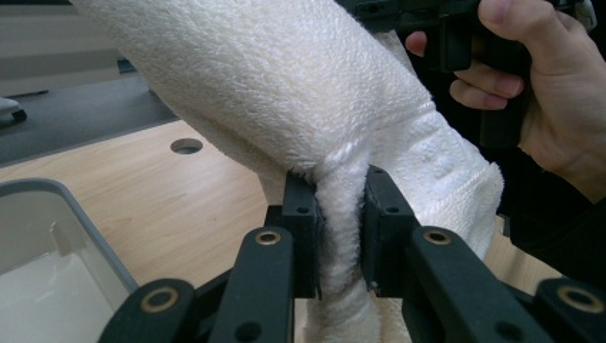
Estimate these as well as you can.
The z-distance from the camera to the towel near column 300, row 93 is 8.8 cm.
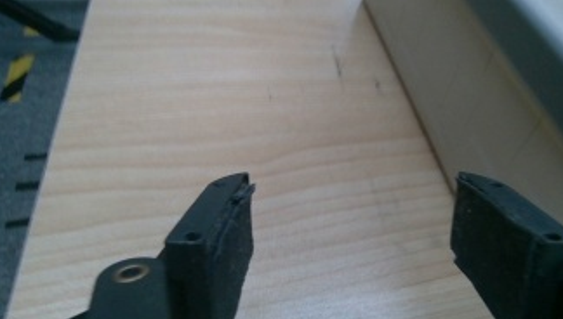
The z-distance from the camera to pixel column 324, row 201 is 16.9 cm.
